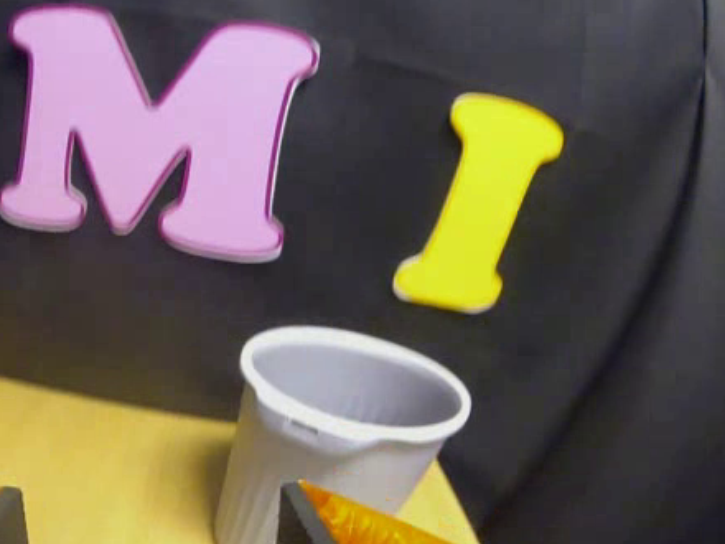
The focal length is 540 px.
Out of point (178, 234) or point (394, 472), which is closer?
point (394, 472)

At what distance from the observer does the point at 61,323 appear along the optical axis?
66.0 cm

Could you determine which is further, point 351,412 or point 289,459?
point 351,412

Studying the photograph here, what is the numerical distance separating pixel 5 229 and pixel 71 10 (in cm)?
35.1

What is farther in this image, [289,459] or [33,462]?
[33,462]

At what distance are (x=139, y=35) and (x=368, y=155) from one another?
12.64 inches

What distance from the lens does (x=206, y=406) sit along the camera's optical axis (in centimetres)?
75.7

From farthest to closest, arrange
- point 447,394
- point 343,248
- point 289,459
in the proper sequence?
point 343,248 → point 447,394 → point 289,459

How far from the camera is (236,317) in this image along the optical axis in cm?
69.7

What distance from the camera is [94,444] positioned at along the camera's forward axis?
634 mm

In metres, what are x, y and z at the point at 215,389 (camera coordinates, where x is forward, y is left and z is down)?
(0.745, 0.210, 0.200)

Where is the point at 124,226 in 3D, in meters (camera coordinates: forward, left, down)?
(0.614, 0.297, -0.066)

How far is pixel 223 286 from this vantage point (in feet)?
2.208

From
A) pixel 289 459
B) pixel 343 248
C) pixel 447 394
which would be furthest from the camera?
pixel 343 248

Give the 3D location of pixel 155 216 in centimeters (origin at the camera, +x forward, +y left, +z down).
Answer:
(61.7, 25.5, -7.9)

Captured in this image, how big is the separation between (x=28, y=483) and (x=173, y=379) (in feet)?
0.916

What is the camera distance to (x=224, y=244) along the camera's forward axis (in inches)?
25.52

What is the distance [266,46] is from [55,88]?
0.869 ft

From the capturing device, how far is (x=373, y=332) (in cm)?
73.8

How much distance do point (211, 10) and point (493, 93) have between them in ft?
1.190

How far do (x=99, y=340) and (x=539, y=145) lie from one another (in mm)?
687

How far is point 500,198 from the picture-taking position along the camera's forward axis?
683 mm

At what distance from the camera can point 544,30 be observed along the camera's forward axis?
617 millimetres
